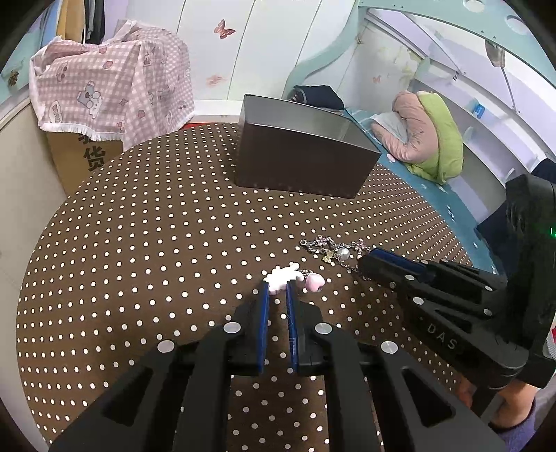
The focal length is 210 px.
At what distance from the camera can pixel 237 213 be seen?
7.27 inches

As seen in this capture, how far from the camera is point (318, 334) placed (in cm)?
7.4

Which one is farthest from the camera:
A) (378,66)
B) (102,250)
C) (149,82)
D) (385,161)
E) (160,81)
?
(378,66)

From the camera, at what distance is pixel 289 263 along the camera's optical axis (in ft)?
0.547

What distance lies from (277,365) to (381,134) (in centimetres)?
154.8

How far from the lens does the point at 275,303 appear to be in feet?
0.469

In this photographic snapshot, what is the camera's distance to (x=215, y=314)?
126mm

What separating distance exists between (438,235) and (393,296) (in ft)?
0.567

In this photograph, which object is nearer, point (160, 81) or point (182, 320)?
point (182, 320)

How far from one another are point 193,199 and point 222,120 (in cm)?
106.9

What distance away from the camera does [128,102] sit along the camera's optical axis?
41.8 centimetres

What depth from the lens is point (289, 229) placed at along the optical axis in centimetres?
18.8

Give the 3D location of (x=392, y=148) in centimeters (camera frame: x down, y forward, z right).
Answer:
(-55.4, 120.1, 74.4)

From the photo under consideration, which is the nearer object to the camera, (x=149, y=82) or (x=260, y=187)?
(x=260, y=187)

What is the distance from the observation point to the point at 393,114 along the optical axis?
1.207 metres

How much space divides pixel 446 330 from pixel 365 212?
179 millimetres

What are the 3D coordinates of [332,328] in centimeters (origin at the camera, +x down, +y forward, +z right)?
(3.8, 7.8, 2.1)

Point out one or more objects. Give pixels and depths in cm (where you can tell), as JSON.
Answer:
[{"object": "pink heart bead", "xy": [315, 282], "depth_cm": 12.8}, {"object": "brown dotted tablecloth", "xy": [139, 243], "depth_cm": 13.9}, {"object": "pink checked cloth", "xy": [111, 87]}]
